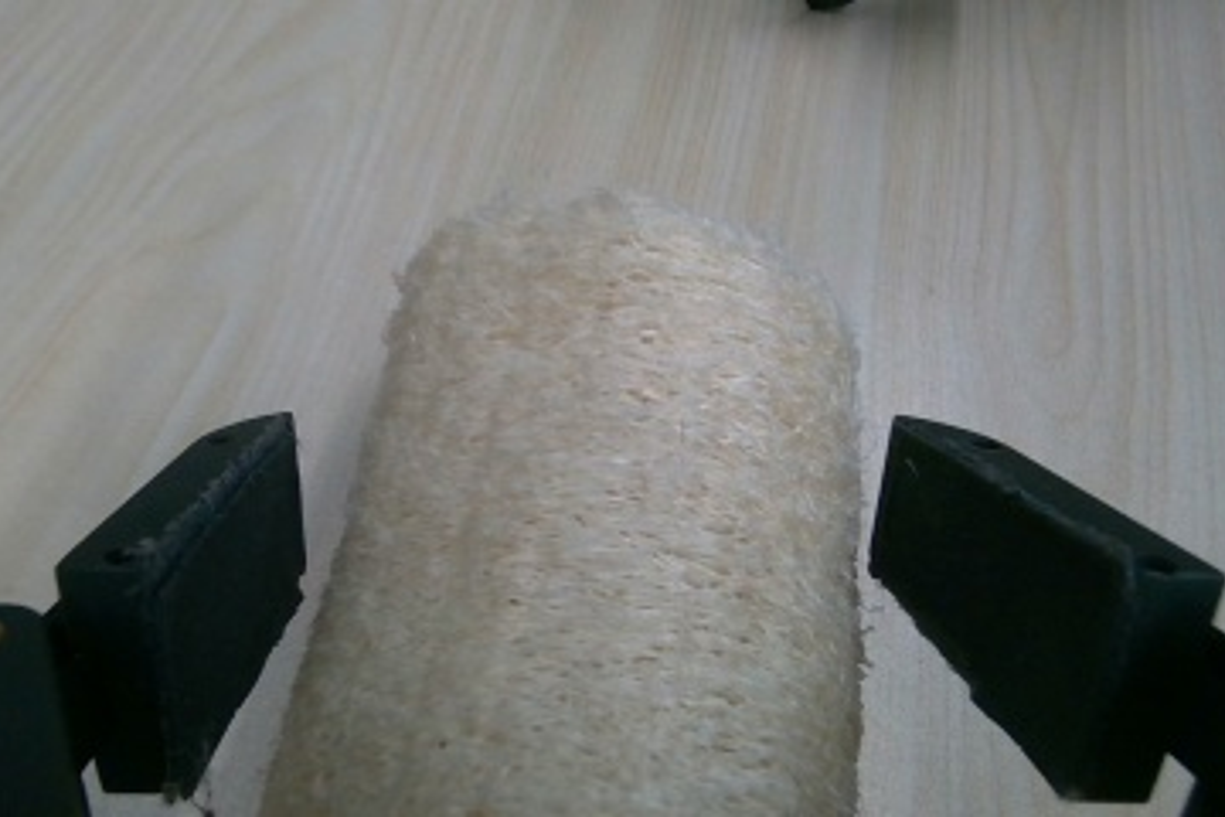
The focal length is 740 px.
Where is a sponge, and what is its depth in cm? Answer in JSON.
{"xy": [580, 655], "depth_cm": 6.1}
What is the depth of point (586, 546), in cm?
6.6
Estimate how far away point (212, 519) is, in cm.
7.3
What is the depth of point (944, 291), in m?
0.150
